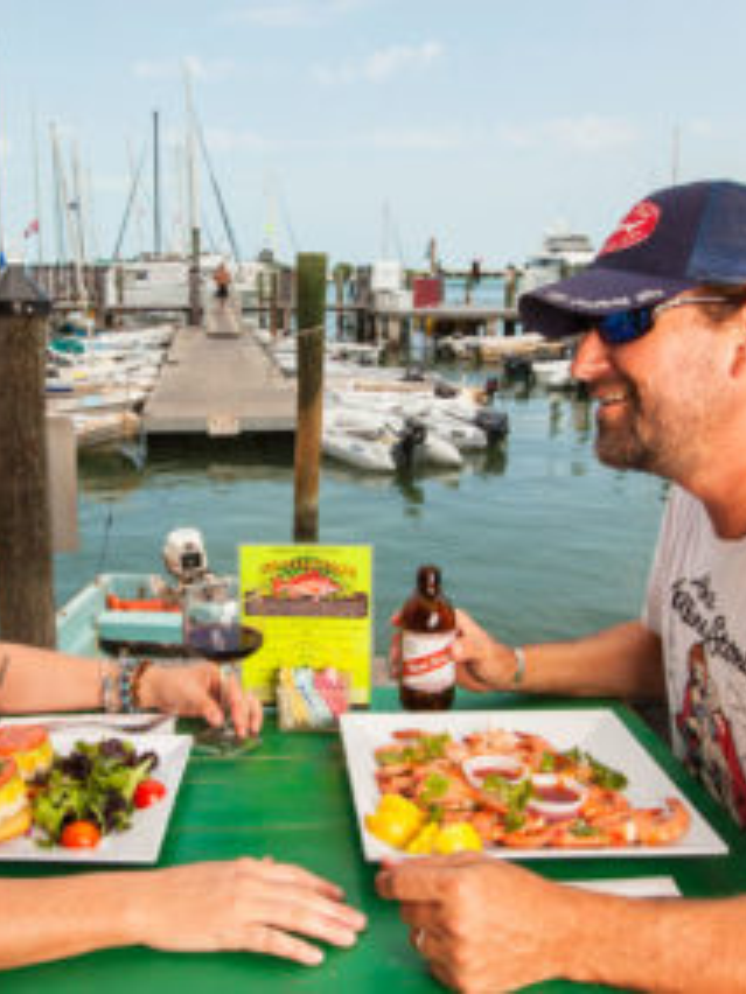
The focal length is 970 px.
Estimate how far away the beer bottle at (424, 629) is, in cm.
212.5
